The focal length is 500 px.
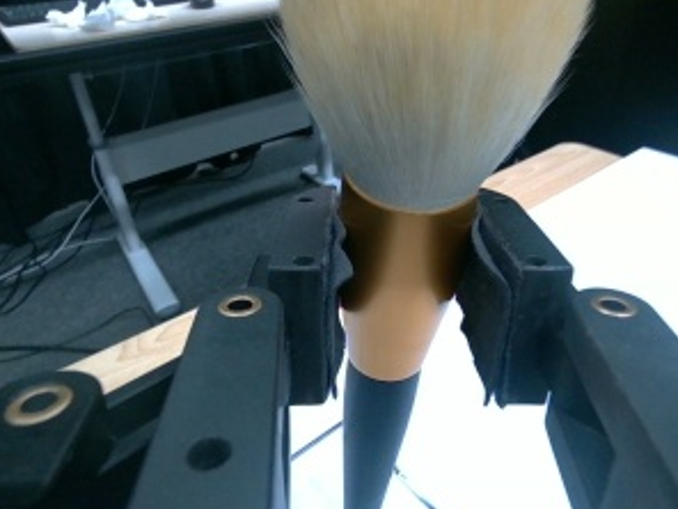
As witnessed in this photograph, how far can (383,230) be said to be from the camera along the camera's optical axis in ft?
0.30

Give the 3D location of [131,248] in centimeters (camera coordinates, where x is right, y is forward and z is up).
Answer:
(-67.9, 167.5, 1.9)

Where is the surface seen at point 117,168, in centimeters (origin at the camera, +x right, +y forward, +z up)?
(-69.8, 161.2, 27.3)

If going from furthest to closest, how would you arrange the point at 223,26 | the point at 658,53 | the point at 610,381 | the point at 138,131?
the point at 138,131
the point at 223,26
the point at 658,53
the point at 610,381

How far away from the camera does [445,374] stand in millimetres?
320

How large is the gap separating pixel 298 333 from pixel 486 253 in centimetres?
3.7

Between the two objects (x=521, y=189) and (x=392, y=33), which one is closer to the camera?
(x=392, y=33)

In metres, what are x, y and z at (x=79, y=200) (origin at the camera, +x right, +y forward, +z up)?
(-0.969, 1.908, 0.202)

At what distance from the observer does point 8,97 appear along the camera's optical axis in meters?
1.64

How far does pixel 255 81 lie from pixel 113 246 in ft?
2.54

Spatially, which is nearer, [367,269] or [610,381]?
[610,381]

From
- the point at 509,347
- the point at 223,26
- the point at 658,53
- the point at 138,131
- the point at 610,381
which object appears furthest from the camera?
the point at 138,131

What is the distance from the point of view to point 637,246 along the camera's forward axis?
42.2 centimetres

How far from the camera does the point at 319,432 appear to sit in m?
0.29

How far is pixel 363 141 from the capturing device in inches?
3.15

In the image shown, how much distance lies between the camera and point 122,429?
0.07 metres

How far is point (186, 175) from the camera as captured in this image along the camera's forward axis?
6.749 feet

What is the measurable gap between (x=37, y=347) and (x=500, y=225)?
5.230ft

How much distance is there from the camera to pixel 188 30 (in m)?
0.98

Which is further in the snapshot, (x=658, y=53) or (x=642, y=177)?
(x=658, y=53)

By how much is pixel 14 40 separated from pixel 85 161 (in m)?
0.90

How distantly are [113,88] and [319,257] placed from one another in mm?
1691

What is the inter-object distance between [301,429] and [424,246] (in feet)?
0.76
